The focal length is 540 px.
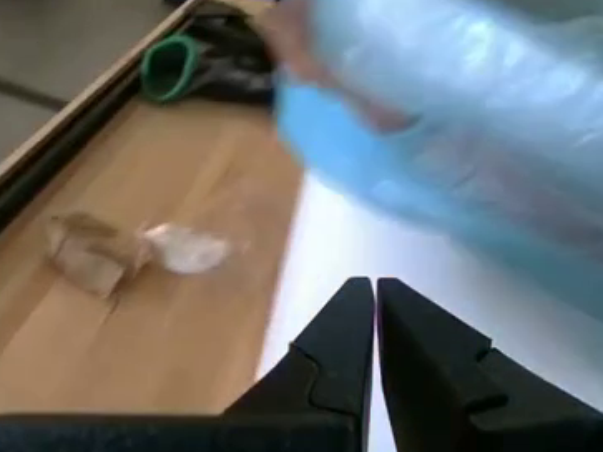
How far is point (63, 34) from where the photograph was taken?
6.748ft

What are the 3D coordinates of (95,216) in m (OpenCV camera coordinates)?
(-0.157, -0.007, 0.417)

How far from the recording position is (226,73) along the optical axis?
579 mm

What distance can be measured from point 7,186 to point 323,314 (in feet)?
1.264

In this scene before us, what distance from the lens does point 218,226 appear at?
43.8 centimetres

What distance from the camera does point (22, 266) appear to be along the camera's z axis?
1.216ft

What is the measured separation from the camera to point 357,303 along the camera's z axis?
0.295 ft

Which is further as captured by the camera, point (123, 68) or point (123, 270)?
point (123, 68)

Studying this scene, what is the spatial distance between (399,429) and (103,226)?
1.166ft

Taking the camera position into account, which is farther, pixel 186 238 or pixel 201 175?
pixel 201 175

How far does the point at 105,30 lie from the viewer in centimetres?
215.1

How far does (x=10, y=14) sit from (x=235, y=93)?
1.958m

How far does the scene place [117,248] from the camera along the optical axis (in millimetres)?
391

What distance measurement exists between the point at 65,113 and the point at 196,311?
0.223 meters

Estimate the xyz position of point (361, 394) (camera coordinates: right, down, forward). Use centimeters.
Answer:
(0.7, 1.9, 6.2)

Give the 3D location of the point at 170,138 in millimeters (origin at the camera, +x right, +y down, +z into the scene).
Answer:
(-122, -82, 505)

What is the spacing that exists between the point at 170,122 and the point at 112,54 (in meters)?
1.712

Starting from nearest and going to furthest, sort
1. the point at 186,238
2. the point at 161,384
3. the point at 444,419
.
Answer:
the point at 444,419
the point at 161,384
the point at 186,238

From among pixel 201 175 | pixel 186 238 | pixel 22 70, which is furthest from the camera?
pixel 22 70

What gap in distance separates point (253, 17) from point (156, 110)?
239mm

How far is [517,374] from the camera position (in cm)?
6.5

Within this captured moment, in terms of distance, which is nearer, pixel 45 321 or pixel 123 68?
pixel 45 321

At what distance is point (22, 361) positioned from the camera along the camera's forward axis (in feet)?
1.066
